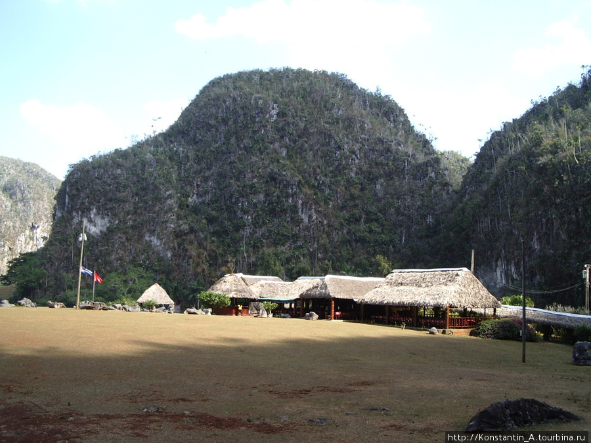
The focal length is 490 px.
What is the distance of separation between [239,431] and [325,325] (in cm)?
2140

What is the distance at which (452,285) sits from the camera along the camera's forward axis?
2892cm

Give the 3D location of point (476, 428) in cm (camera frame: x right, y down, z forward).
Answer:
(250, 285, 681)

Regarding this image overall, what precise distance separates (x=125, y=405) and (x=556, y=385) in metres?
9.68

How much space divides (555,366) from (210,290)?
1147 inches

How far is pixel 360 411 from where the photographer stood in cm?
845

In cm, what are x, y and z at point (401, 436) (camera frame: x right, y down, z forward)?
(150, 304, 696)

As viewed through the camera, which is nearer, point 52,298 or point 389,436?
point 389,436

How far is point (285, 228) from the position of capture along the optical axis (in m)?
76.6

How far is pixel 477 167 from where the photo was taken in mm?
74938

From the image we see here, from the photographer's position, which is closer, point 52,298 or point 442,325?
point 442,325

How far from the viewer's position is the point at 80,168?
79875 mm

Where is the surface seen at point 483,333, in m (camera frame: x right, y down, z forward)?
(10.13, 6.01, 26.59)

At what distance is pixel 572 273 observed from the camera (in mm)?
46906

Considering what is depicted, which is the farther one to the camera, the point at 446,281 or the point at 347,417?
the point at 446,281

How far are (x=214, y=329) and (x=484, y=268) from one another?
47.2 metres

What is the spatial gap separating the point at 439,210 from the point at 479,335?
177ft

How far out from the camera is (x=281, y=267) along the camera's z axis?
212 feet

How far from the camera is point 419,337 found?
23891mm

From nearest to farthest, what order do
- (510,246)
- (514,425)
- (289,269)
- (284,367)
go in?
(514,425), (284,367), (510,246), (289,269)

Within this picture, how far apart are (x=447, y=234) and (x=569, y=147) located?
22532 mm

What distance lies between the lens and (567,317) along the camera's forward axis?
25.7 meters

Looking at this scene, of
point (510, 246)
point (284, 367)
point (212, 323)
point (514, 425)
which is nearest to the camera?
point (514, 425)
